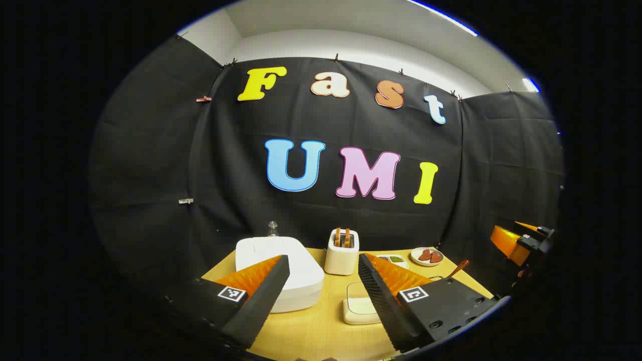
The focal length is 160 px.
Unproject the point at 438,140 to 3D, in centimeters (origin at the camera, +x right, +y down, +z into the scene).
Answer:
(79.4, -33.3, 84.4)

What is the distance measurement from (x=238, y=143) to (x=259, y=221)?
53.6 centimetres

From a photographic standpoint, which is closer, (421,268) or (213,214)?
(421,268)

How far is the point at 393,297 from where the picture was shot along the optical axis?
66mm

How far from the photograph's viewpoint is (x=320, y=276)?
35.9cm

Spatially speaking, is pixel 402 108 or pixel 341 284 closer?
pixel 341 284

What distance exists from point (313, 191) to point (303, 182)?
8.0cm

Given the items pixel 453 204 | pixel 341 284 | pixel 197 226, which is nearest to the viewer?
pixel 341 284

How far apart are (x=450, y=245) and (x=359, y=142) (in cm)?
106.5

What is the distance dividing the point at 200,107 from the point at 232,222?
3.009 ft

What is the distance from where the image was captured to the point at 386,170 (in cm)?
87.4

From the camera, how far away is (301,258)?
1.501 ft

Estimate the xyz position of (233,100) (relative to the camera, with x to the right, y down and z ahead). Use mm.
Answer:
(-588, -639, 821)

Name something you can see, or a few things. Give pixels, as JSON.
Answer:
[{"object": "worktop", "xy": [321, 330]}]

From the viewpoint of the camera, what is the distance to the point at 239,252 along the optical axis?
447 mm

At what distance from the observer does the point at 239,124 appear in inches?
33.00

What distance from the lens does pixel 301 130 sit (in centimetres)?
85.7

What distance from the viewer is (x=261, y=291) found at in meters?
0.077
